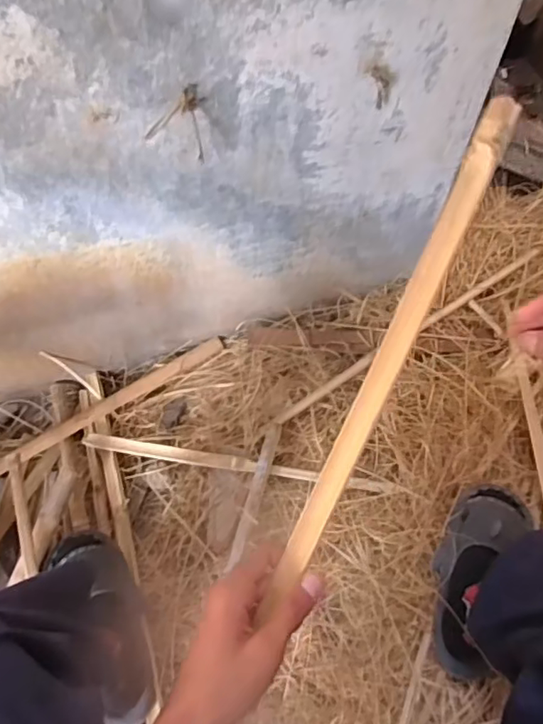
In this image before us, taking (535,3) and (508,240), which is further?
(535,3)

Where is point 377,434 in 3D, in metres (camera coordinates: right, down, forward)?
(0.189, 0.128, 0.998)

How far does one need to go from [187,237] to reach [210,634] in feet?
2.043

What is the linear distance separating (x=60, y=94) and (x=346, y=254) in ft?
1.817

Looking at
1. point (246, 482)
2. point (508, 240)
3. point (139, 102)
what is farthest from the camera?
point (508, 240)

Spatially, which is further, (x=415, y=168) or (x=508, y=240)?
(x=508, y=240)

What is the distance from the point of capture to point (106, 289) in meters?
0.913

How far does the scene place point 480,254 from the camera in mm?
1149

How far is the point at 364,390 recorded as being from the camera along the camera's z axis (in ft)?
1.432

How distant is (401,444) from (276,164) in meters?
0.506

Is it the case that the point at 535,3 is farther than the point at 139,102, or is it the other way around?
the point at 535,3

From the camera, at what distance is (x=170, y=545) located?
0.965 metres

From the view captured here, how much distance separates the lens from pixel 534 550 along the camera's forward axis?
72.1 centimetres

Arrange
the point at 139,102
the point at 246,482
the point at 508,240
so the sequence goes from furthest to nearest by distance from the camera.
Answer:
1. the point at 508,240
2. the point at 246,482
3. the point at 139,102

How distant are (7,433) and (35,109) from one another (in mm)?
623

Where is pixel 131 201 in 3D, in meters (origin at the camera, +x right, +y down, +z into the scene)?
(-0.196, -0.224, 0.784)

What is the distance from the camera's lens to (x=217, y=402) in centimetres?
107.0

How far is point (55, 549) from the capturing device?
3.013 ft

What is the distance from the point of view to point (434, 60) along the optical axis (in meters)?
0.733

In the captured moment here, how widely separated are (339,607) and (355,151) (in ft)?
2.272

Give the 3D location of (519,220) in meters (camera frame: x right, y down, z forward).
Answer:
(0.506, -0.289, 1.147)

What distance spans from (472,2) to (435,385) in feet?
2.000

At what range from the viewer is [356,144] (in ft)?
2.660
